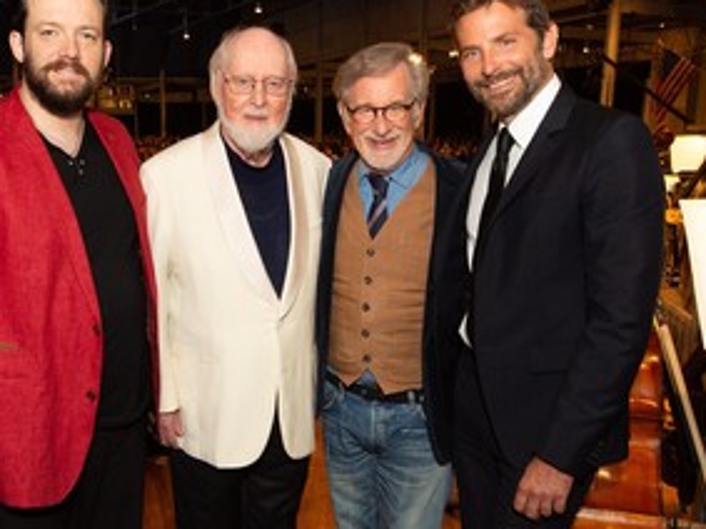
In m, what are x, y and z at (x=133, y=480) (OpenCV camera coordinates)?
(-0.58, 0.57, 2.04)

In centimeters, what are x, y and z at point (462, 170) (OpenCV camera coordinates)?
(28, -24, 222)

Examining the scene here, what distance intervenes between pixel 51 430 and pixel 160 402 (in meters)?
0.35

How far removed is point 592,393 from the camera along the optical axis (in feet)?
5.51

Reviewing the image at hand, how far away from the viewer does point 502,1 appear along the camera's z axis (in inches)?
72.1

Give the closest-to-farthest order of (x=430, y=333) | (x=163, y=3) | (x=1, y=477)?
(x=1, y=477)
(x=430, y=333)
(x=163, y=3)

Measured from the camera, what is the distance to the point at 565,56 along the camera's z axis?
2051 cm

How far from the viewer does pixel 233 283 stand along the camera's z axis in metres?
2.01

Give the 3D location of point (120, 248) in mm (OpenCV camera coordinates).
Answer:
(-558, -38, 1919)

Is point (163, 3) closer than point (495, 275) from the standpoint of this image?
No

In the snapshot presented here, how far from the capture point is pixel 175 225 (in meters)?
2.00

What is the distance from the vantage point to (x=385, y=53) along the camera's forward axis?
6.98 ft

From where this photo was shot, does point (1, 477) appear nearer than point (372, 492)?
Yes

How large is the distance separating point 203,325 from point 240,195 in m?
0.34

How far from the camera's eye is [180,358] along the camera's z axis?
2.06 meters

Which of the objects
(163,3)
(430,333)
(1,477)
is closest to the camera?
(1,477)

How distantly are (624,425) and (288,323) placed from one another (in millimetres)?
833

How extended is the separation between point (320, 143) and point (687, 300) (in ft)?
60.9

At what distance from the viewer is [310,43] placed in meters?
23.9

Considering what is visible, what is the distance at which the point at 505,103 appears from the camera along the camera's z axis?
6.04 feet

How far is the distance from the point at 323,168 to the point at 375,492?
0.94m

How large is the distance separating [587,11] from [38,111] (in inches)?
558

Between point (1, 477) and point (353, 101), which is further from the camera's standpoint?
point (353, 101)
